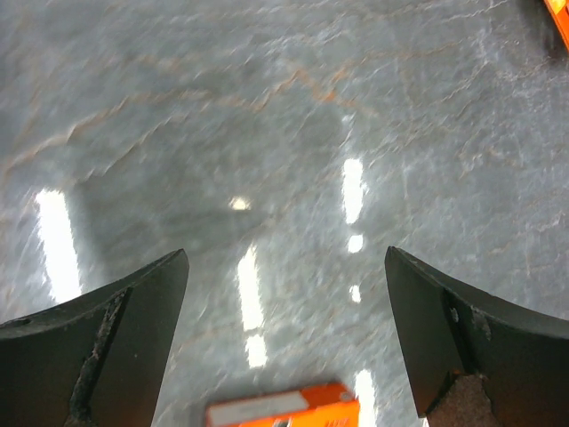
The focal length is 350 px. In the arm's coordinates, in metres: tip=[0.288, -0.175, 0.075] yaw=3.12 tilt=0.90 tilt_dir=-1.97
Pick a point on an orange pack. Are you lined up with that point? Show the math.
Orange pack: at (329, 405)
Going straight down, the gripper lands at: (241, 240)
Gap right in the picture ≈ 0.051 m
Gap up in the picture ≈ -0.107 m
Picture right, in the arm's axes = (cos(yaw), sin(yaw)) = (cos(3.12), sin(3.12)) = (-1.000, 0.022)
Picture up, in the arm's axes = (-sin(yaw), cos(yaw)) = (-0.022, -1.000)
Move = gap right * picture right + gap up * picture up = 0.051 * (-1.000, 0.022) + (-0.107) * (-0.022, -1.000) = (-0.049, 0.108) m
Goal = tip + move = (0.288, -0.175) + (-0.049, 0.108) = (0.239, -0.067) m
Length of the move = sqrt((-0.049)^2 + 0.108^2) = 0.119 m
Lined up (within 0.02 m)? 0.119 >= 0.02, so no
